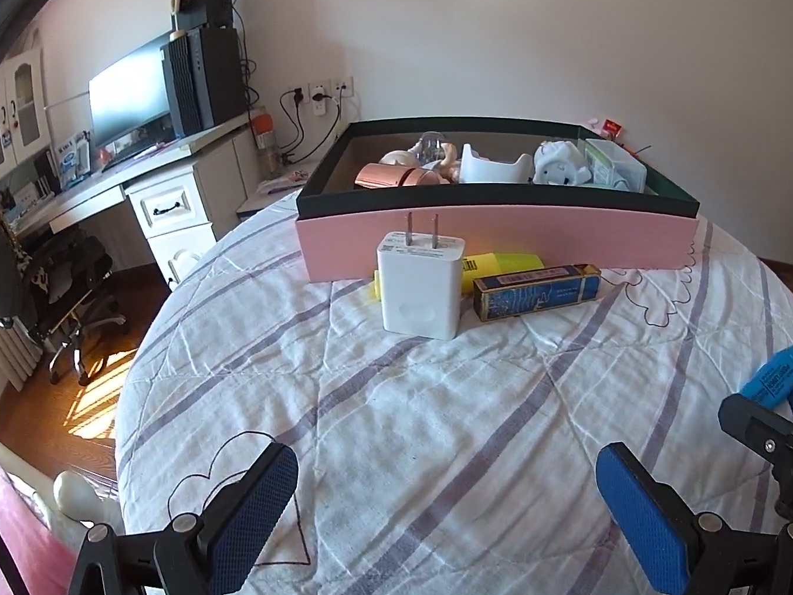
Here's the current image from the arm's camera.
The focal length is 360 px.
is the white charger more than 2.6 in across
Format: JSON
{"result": false}
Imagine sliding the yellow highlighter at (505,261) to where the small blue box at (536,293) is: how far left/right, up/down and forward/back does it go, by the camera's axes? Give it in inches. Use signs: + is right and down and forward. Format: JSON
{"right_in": 0.6, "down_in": 0.8, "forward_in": -0.7}
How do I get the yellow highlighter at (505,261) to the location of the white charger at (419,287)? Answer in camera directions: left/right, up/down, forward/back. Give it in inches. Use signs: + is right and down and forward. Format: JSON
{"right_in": -1.9, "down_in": 0.9, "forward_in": -1.8}
